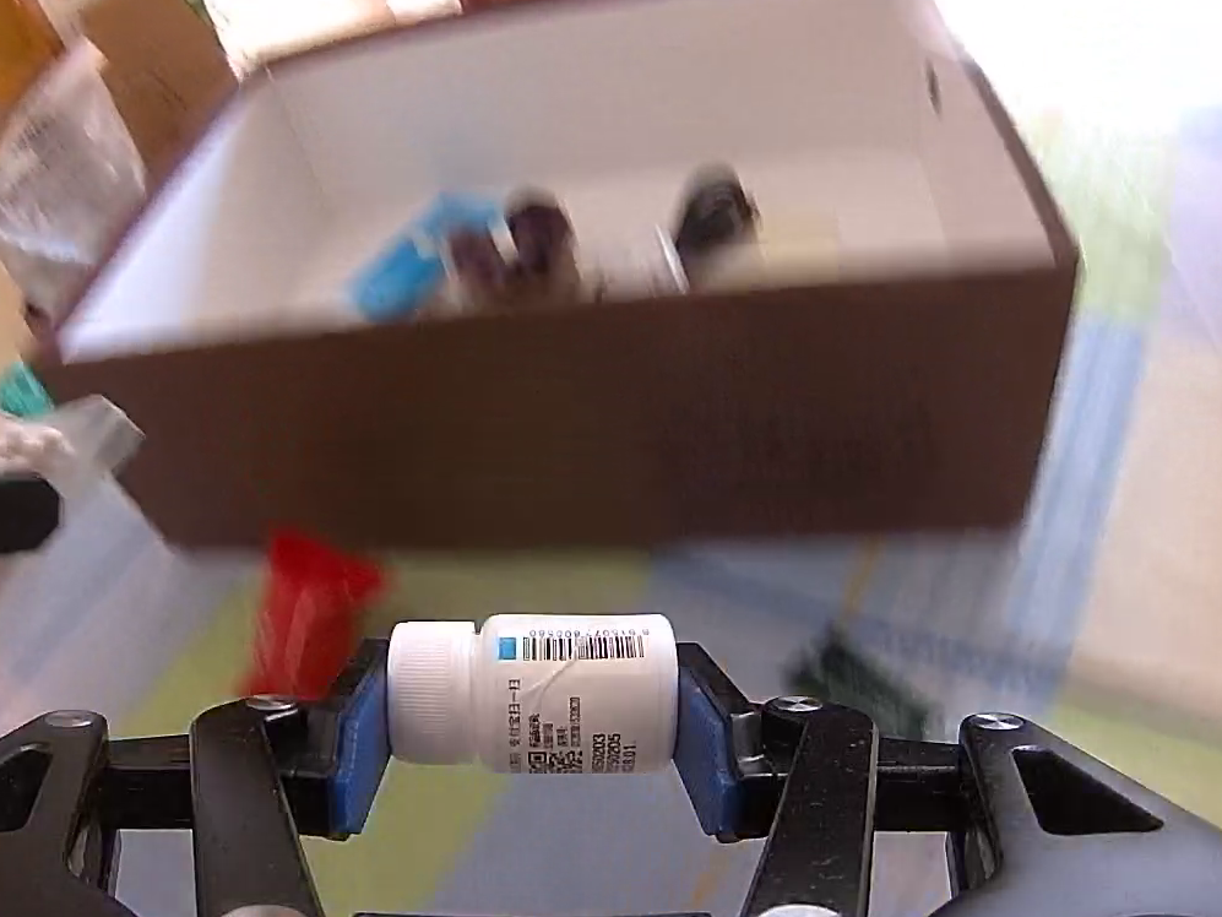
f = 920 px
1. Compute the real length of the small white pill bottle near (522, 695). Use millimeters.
37
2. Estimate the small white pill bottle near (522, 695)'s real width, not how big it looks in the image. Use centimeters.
2.1
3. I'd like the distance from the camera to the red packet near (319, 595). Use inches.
11.8
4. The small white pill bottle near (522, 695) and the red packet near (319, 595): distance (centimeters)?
19.7
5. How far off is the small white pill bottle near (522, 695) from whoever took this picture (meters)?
0.115
